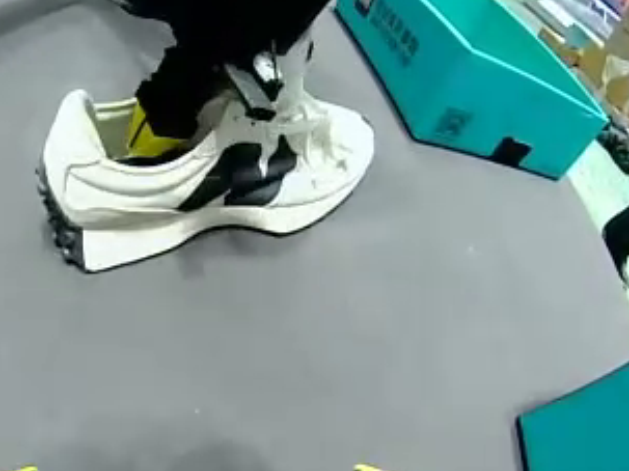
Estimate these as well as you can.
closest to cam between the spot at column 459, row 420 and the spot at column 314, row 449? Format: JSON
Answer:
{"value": "spot at column 314, row 449"}
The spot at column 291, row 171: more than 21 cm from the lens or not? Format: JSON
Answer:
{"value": true}
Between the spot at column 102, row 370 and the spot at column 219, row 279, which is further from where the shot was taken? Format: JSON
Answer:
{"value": "spot at column 219, row 279"}
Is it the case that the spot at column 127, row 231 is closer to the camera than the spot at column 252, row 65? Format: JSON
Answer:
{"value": false}
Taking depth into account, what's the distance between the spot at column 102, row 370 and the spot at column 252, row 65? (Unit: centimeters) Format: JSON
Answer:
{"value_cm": 20.5}
